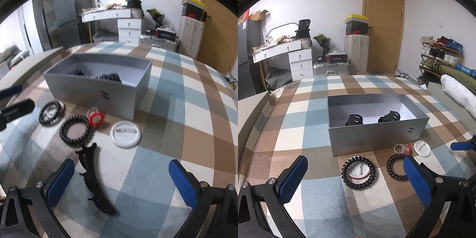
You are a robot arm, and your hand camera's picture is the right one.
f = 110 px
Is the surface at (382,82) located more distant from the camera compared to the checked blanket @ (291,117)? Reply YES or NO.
YES.
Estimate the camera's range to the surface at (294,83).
About 43.6 cm from the camera.
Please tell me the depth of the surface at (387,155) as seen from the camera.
Close to 18.7 cm.
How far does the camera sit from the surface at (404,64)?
Depth: 200.4 cm.
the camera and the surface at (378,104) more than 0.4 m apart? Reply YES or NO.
NO.
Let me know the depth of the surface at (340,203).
That's 11.8 cm.
